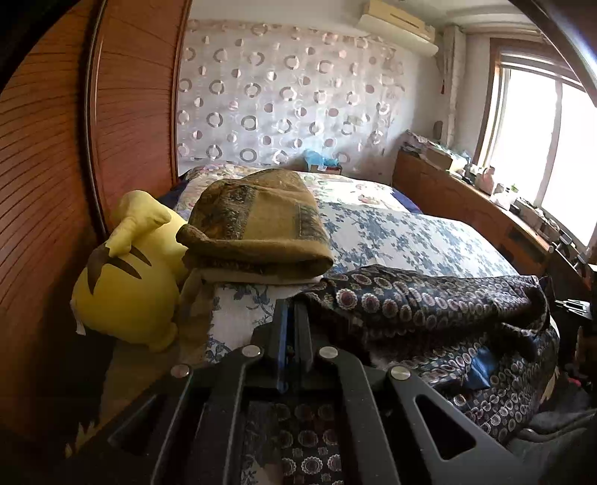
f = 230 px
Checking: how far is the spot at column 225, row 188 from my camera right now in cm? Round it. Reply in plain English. The camera is separated from the spot at column 225, row 188 by 34 centimetres.
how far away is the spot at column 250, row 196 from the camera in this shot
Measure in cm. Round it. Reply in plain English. Along the camera's viewing axis, the spot at column 250, row 196 is 32 centimetres out.
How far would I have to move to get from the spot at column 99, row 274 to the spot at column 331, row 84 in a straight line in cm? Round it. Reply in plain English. The real-world distance between the spot at column 99, row 274 and the spot at column 331, row 84 is approximately 213 centimetres.
